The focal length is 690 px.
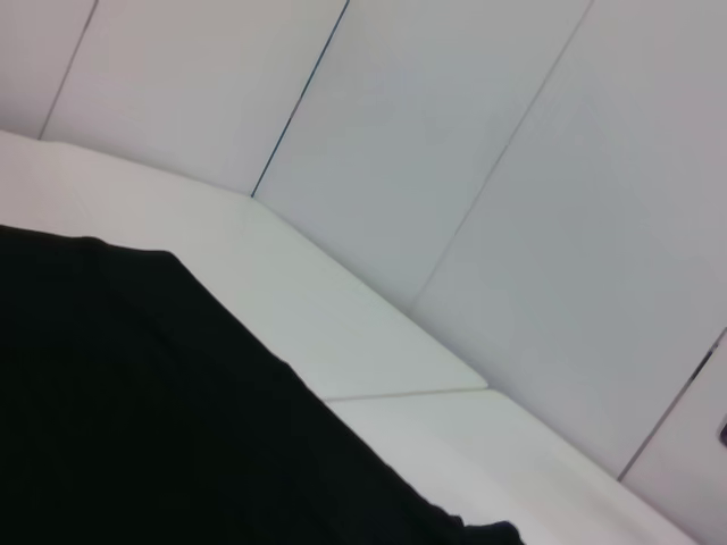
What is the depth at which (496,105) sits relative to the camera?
3.342ft

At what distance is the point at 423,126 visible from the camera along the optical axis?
1.08 metres

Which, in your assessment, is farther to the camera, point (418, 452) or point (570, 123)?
point (570, 123)

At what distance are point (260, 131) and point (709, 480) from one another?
0.85 metres

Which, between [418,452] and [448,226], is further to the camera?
[448,226]

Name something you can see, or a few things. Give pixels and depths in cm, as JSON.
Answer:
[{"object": "table", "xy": [342, 329], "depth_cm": 86.7}]

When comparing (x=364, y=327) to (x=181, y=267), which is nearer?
(x=181, y=267)

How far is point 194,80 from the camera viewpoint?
107.2 cm

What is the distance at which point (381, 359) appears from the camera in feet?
2.76

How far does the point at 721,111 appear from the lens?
0.87 meters

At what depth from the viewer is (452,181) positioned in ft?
3.45

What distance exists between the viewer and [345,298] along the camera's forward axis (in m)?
0.99

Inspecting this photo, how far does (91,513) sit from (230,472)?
112 mm

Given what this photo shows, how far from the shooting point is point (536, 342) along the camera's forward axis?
97.0 cm

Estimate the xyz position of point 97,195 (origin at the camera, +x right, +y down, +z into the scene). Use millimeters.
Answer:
(-312, -99, 843)

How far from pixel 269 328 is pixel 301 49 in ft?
1.98

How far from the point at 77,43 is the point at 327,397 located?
0.61 metres

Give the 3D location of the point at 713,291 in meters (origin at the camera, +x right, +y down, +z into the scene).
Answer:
(0.438, 0.017, 0.855)
